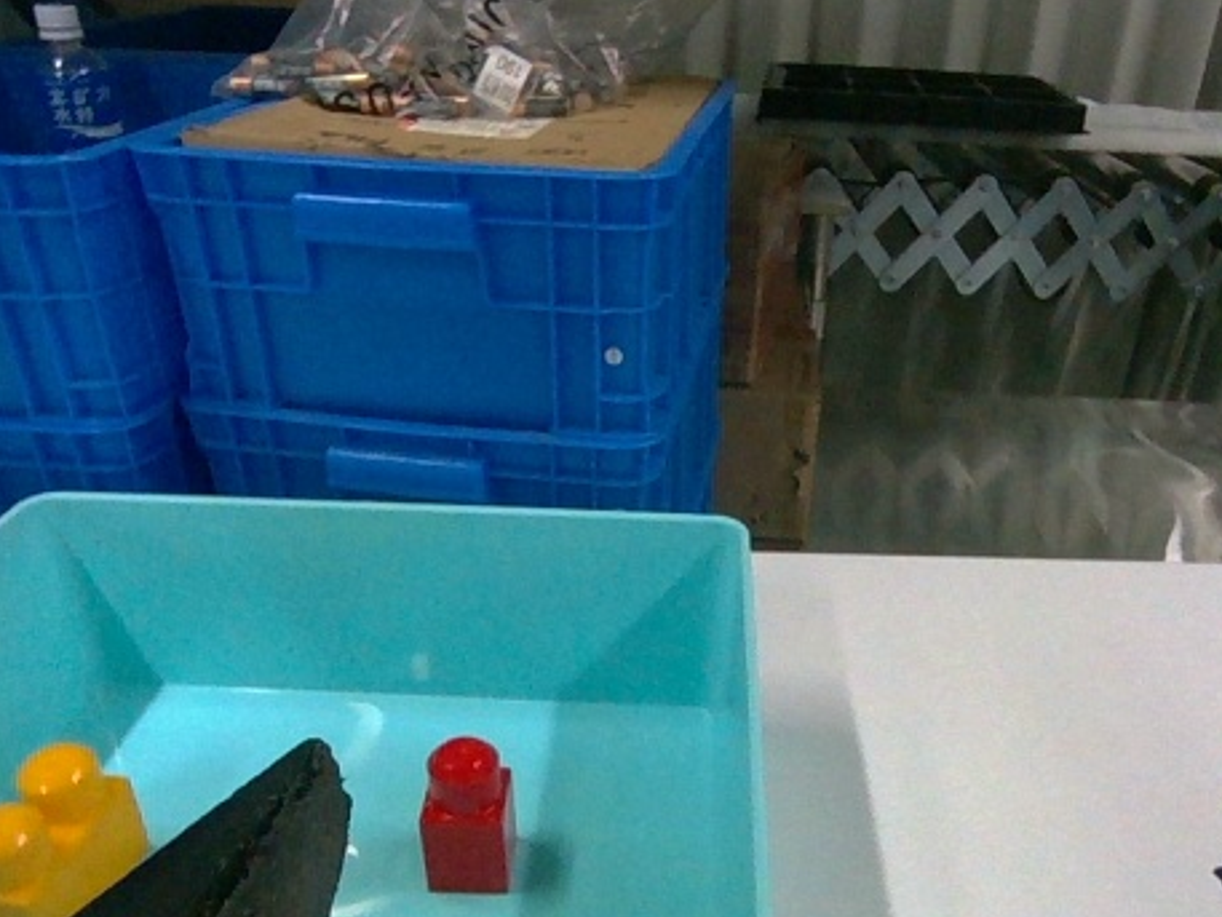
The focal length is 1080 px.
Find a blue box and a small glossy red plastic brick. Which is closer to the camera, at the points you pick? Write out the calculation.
Blue box: at (616, 675), depth: about 49.6 cm
Small glossy red plastic brick: at (466, 822), depth: about 38.5 cm
Comparison: 38.5 < 49.6
Closer to the camera: small glossy red plastic brick
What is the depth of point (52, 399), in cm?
64.7
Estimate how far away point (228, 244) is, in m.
0.627
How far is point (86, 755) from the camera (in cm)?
37.7
